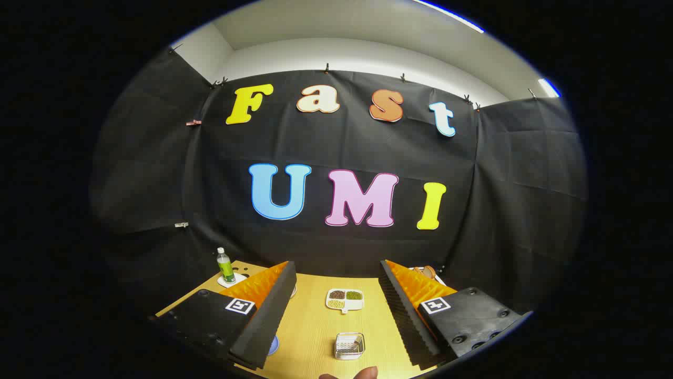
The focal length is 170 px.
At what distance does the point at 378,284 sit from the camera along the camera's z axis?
0.732 meters

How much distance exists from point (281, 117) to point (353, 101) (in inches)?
15.34

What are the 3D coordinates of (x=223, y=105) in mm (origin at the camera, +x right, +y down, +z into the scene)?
(-760, -684, 769)

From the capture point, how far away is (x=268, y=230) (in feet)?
2.789

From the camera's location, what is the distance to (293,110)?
0.776m

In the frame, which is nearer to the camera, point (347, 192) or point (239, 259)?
point (347, 192)

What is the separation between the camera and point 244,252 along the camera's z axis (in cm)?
88.5

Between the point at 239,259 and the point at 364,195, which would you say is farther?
the point at 239,259

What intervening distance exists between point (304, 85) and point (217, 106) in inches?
24.42

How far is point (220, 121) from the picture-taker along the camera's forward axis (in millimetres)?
782

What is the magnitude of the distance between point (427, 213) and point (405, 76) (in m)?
0.976

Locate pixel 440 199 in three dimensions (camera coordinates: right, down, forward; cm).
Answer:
(54.6, 1.6, 83.1)

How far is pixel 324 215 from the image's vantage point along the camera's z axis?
0.835 meters

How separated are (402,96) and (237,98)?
3.279ft

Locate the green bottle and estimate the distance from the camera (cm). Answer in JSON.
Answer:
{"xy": [225, 265], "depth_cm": 58.5}

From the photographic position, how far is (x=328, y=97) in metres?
0.766

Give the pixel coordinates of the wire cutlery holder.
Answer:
[349,346]

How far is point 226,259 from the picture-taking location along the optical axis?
60.3 centimetres
